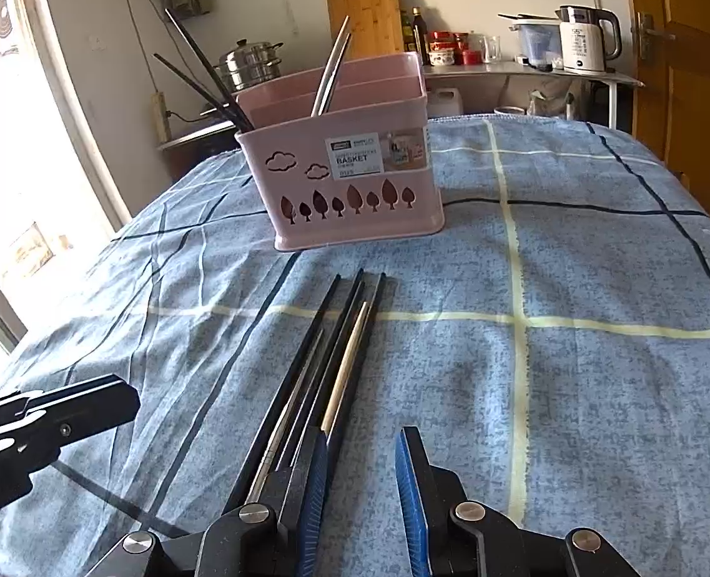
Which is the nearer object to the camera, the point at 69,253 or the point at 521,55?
the point at 521,55

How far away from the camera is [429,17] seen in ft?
4.261

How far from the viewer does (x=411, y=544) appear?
7.3 centimetres

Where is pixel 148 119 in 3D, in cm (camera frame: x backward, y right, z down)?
(-137.2, -87.2, -75.8)

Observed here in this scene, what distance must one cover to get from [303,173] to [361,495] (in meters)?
0.232

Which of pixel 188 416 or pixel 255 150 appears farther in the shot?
pixel 255 150

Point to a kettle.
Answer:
(586, 39)

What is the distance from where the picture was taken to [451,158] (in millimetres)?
427

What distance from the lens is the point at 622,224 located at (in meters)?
0.260

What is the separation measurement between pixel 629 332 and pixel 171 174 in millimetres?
1769

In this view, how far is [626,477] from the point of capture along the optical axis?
0.389ft

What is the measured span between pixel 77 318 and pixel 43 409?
293mm

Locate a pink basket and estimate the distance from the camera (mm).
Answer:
(354, 180), 289 mm

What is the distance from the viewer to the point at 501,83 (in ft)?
4.544

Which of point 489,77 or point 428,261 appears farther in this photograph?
point 489,77

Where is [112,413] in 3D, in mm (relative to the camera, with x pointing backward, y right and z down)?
(-132, -103, 49)

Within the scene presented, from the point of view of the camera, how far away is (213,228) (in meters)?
0.400

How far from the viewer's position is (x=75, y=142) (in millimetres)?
1131

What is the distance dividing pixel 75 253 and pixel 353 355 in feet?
12.157
